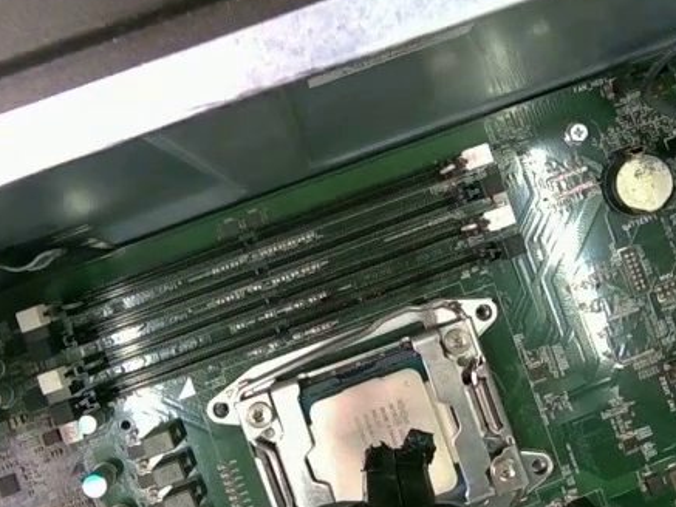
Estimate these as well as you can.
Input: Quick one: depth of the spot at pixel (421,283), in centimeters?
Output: about 20.9 centimeters
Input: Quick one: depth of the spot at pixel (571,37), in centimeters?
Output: about 14.0 centimeters
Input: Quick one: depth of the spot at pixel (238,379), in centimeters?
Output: about 21.0 centimeters
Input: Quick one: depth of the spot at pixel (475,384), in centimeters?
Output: about 20.5 centimeters
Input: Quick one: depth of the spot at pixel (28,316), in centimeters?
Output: about 19.3 centimeters
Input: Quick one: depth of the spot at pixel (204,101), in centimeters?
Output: about 6.0 centimeters
